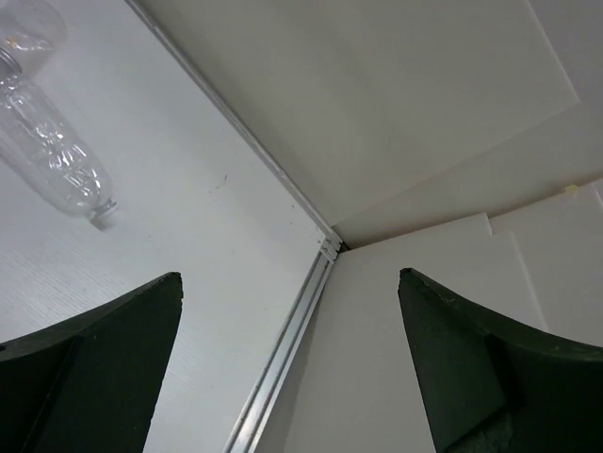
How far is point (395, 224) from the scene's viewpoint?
86.7 cm

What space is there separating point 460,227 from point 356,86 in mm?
352

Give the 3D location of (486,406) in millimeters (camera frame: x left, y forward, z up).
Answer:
(-39, 78, -37)

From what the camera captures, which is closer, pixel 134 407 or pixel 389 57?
pixel 134 407

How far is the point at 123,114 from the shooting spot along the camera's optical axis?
1.981ft

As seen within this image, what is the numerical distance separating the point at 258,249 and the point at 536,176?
1.757ft

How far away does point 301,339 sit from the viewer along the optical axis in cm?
73.3

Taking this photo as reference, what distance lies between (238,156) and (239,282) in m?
0.27

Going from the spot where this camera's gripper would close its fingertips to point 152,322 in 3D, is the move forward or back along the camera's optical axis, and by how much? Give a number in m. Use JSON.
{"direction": "back", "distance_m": 0.030}

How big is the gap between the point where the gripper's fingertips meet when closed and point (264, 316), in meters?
0.55

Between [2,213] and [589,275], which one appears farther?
[589,275]

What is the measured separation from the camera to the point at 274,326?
2.241ft

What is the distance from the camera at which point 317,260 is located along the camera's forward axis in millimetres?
844

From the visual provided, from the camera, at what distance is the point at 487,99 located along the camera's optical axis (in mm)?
630

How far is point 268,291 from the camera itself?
0.70 meters

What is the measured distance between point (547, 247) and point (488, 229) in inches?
4.55

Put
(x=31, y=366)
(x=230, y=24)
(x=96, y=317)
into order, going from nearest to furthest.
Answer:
(x=31, y=366) → (x=96, y=317) → (x=230, y=24)

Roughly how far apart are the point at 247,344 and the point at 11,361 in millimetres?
590

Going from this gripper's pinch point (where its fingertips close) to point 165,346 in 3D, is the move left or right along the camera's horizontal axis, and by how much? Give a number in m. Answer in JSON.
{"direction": "left", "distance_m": 0.043}

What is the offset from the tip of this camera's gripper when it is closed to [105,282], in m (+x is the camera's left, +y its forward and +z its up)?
(0.261, 0.350, -0.053)

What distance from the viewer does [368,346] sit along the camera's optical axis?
0.65m

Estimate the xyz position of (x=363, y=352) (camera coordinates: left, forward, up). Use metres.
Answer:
(-0.104, 0.649, -0.215)

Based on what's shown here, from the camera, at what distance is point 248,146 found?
2.614 ft

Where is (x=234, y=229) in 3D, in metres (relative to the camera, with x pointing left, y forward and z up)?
(0.128, 0.689, -0.001)

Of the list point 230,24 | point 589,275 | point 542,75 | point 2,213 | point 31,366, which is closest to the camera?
point 31,366

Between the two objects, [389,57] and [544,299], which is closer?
[544,299]
